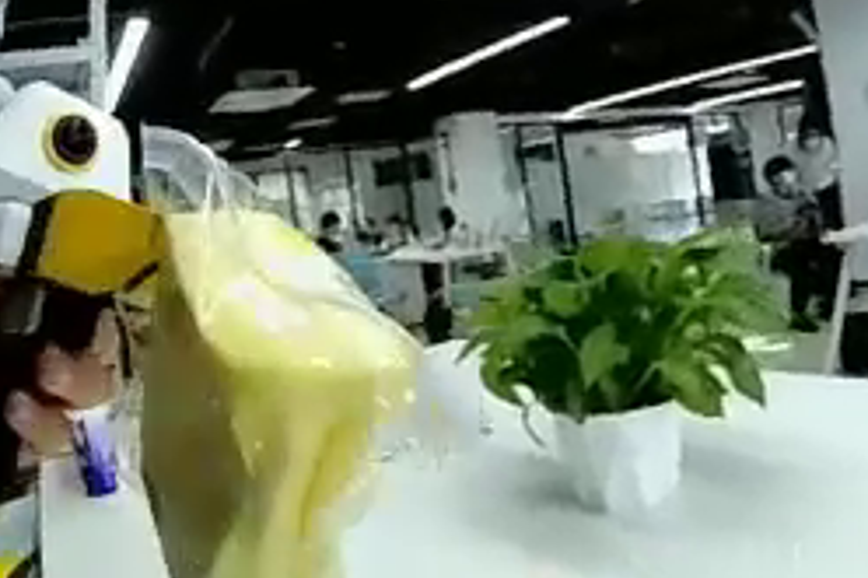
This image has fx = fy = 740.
If the green plant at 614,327 tows the soft yellow silicone block at 274,369 behind it, which way is the pair heading in the image, left or right?
a) right
b) left
-> a)
If I tell someone standing where the camera is to look left of the green plant to find the soft yellow silicone block at 274,369, is that correct advice?
a) yes
b) no
-> a)
If the rule is 'grab the green plant unless it is farther from the camera than the soft yellow silicone block at 274,369', should the green plant be grabbed?
a) no
b) yes
-> a)
